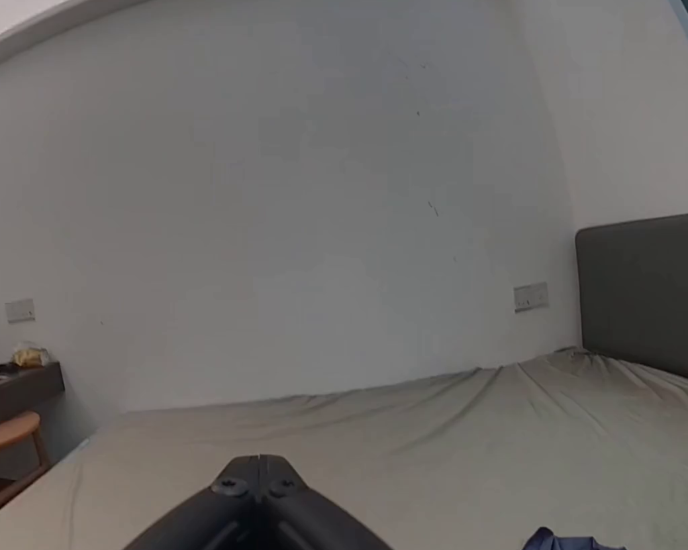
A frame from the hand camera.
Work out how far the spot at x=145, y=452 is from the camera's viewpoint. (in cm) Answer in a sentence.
The distance between the lens and the spot at x=145, y=452 is 95.1 cm.
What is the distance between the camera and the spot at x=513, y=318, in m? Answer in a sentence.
The depth of the spot at x=513, y=318 is 1.506 m.
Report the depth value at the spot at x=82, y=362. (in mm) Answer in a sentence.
The camera sees the spot at x=82, y=362 at a depth of 1298 mm.
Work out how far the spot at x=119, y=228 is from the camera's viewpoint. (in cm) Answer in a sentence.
The range from the camera to the spot at x=119, y=228 is 131.4 cm.
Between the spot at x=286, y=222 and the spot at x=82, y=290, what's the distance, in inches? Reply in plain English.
Straight-line distance, the spot at x=286, y=222 to the spot at x=82, y=290: 34.9 in.
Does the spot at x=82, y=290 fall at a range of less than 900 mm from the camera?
No
